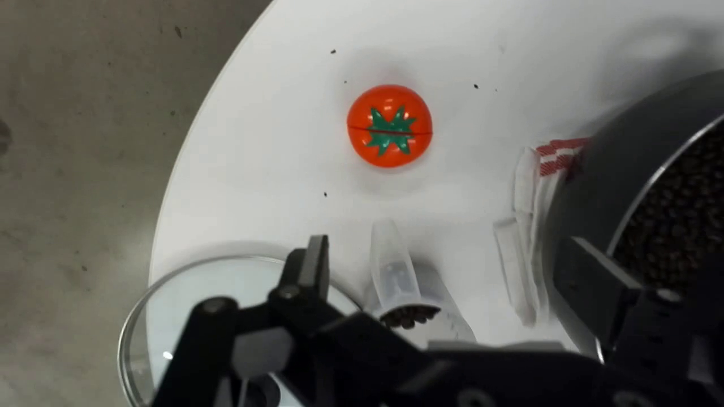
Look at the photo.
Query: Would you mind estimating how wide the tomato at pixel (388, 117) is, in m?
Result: I'd put it at 0.058 metres.
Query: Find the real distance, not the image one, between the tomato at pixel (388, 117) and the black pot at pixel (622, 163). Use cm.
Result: The distance is about 14.4 centimetres.
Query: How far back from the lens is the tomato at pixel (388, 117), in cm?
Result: I'd say 28.4 centimetres.
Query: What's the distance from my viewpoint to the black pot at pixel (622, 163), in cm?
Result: Estimated at 23.9 centimetres.
